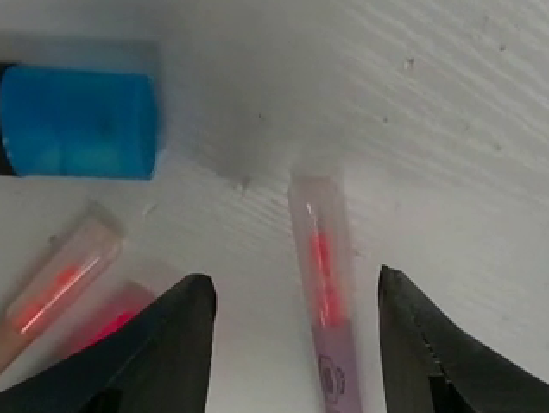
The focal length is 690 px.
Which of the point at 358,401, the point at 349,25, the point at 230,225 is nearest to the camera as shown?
the point at 349,25

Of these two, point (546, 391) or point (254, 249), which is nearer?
point (546, 391)

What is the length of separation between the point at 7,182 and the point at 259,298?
7.4 cm

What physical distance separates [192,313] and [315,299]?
70mm

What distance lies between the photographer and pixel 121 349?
0.329 feet

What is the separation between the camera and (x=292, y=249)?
0.182m

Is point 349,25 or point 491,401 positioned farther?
point 349,25

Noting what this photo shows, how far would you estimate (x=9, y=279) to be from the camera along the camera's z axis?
199 mm

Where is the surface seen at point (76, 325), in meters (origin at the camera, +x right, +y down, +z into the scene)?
(-0.057, 0.035, 0.203)

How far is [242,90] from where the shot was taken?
0.535 feet

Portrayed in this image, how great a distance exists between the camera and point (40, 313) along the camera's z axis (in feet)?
0.642

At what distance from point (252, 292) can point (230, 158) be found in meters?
0.041

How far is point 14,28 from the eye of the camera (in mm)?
162

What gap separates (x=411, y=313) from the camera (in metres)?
0.112

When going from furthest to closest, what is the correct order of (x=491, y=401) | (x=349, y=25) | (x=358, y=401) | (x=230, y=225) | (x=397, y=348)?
(x=358, y=401) > (x=230, y=225) > (x=349, y=25) > (x=397, y=348) > (x=491, y=401)

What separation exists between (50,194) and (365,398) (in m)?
0.108

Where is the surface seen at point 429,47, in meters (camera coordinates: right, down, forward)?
(0.035, -0.036, 0.152)

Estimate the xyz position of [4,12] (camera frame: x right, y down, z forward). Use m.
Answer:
(-0.062, -0.045, 0.161)

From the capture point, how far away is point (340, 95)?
0.161 m

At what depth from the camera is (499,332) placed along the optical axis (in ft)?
0.614

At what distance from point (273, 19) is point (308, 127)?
2.7 centimetres

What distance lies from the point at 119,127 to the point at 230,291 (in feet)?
0.194

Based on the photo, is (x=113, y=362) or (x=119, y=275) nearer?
(x=113, y=362)
